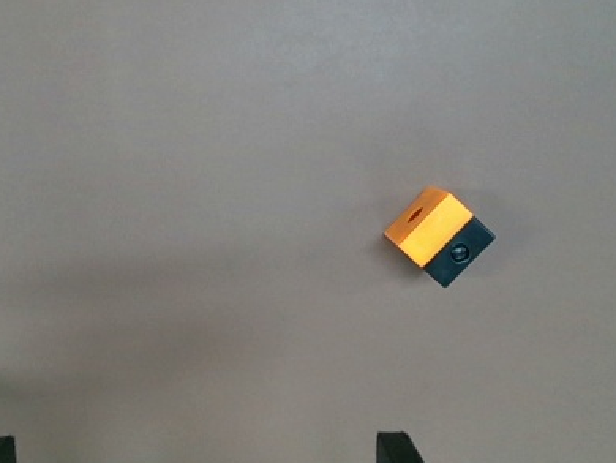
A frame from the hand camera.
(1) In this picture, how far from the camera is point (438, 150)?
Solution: 66.9 centimetres
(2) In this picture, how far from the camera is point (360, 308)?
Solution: 69.4 centimetres
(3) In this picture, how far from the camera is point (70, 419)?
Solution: 68.9 centimetres
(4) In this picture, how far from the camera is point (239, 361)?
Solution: 69.3 centimetres
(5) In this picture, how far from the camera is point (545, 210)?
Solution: 69.0 centimetres
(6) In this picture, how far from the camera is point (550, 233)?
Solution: 69.5 centimetres
